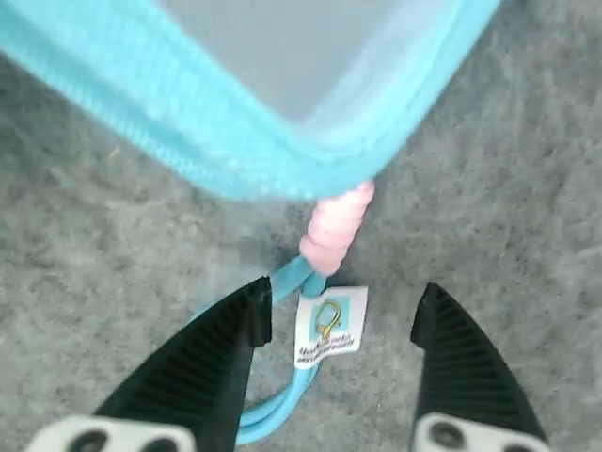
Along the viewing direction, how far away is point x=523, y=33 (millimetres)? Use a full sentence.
The camera is separated from point x=523, y=33 by 134 mm.
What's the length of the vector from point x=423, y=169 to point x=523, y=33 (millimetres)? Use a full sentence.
Measured point to point, point x=423, y=169 and point x=523, y=33 are 51 mm apart.
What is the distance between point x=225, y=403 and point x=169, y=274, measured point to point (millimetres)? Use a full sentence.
Point x=169, y=274 lies at a distance from point x=225, y=403 of about 71 mm.
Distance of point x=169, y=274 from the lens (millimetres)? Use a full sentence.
Looking through the camera, point x=169, y=274 is about 151 mm away.
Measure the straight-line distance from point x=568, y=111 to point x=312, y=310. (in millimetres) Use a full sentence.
As the crow flies, point x=568, y=111 to point x=312, y=310 is 111 mm.
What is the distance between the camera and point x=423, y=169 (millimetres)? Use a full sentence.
The camera sees point x=423, y=169 at a depth of 145 mm.
